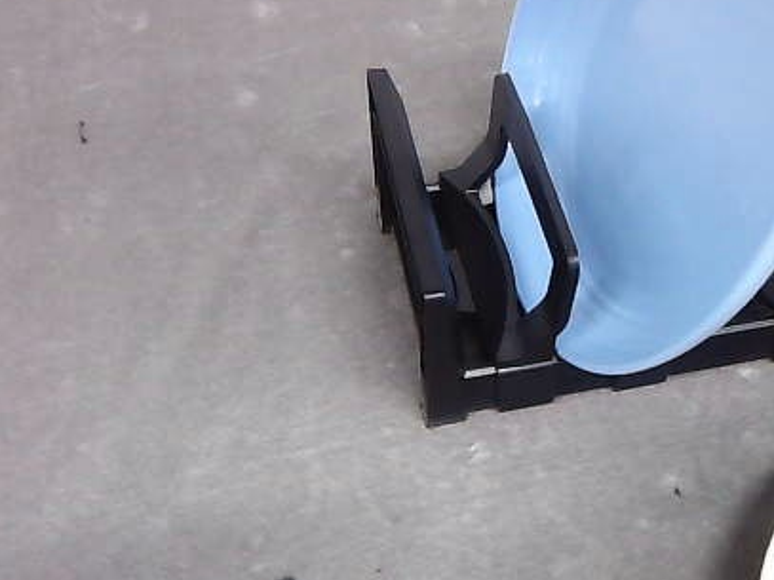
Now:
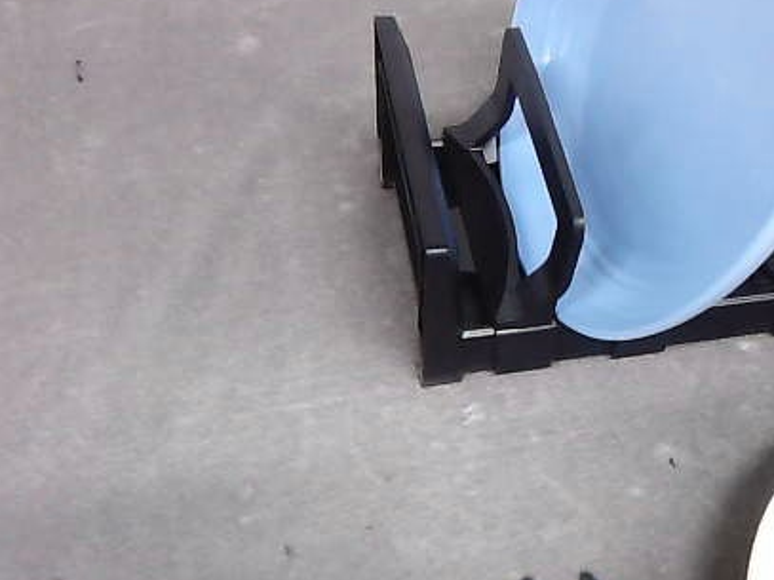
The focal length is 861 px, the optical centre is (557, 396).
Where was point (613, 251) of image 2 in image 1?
[609, 284]
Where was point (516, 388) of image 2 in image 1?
[520, 425]
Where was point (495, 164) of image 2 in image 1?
[491, 205]
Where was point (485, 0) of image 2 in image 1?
[476, 46]
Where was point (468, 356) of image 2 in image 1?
[471, 395]
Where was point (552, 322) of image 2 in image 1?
[553, 358]
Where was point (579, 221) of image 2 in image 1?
[573, 259]
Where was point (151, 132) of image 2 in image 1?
[154, 189]
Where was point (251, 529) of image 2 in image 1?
[263, 577]
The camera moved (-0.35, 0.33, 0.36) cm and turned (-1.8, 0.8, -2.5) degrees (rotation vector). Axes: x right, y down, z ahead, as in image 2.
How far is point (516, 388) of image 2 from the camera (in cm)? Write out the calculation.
In image 1: (520, 425)
Lens distortion: small
Without the rotation = (520, 425) rotated by (1.8, -0.8, 2.5) degrees = (507, 396)
Parallax in x = 507 - 516 = -9 px, too small to triangulate
Estimated depth ~ 35.0 cm
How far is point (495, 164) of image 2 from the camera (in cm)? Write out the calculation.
In image 1: (491, 205)
Lens distortion: small
Without the rotation = (491, 205) rotated by (1.8, -0.8, 2.5) degrees = (487, 173)
Parallax in y = 173 - 164 = 9 px, too small to triangulate
Estimated depth ~ 39.0 cm
